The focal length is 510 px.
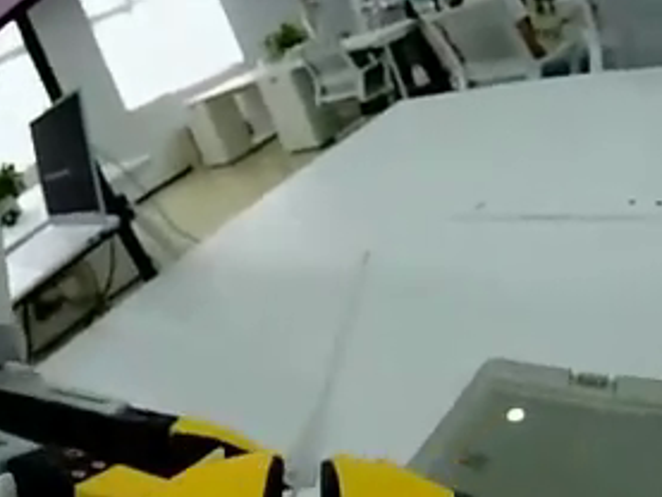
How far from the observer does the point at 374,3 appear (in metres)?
3.91

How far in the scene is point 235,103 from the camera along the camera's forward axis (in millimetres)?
4809

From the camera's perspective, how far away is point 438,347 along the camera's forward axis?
420mm

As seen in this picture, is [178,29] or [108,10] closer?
[108,10]

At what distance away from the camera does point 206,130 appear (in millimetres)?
4763

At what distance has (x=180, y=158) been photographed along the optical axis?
510.0cm

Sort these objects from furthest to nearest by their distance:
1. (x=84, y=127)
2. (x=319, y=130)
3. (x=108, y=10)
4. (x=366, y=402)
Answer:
(x=108, y=10)
(x=319, y=130)
(x=84, y=127)
(x=366, y=402)

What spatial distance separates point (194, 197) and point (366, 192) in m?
3.69

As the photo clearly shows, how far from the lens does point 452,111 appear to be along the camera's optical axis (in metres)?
1.03

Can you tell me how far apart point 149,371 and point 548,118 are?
0.74 meters

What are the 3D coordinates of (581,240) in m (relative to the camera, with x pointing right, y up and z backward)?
(0.255, 0.007, -0.469)

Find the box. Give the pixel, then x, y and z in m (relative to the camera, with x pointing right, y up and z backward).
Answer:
[565, 462], at (0.135, -0.123, -0.250)

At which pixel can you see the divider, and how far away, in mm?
(307, 469), 350 mm

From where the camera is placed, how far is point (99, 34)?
14.505 feet

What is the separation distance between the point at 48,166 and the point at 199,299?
0.52 meters

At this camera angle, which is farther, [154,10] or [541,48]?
[154,10]

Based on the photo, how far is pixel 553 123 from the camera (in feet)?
2.52

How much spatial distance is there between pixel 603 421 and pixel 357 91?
345.7cm

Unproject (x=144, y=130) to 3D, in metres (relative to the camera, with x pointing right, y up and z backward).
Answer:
(-1.894, 1.203, -4.816)
